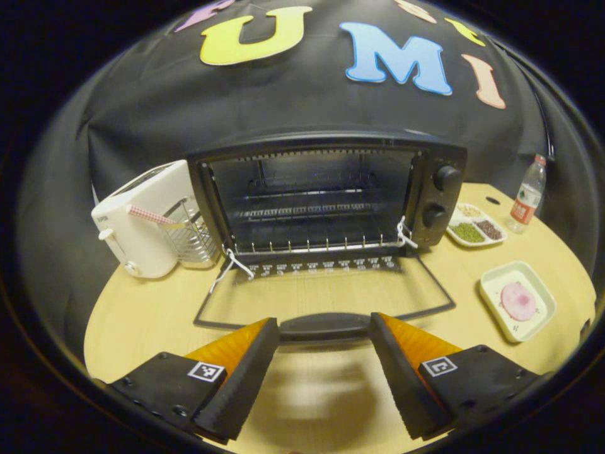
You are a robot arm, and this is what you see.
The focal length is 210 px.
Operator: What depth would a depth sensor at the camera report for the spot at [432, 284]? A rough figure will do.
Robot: roughly 22 centimetres
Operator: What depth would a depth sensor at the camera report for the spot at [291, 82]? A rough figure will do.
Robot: roughly 39 centimetres
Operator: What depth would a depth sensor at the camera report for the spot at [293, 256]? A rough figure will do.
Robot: roughly 30 centimetres
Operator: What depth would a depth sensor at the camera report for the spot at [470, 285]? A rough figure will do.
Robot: roughly 20 centimetres
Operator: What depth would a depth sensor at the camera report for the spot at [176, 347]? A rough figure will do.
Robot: roughly 18 centimetres
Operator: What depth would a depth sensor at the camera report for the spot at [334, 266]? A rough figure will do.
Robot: roughly 28 centimetres
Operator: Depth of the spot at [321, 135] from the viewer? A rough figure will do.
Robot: roughly 17 centimetres
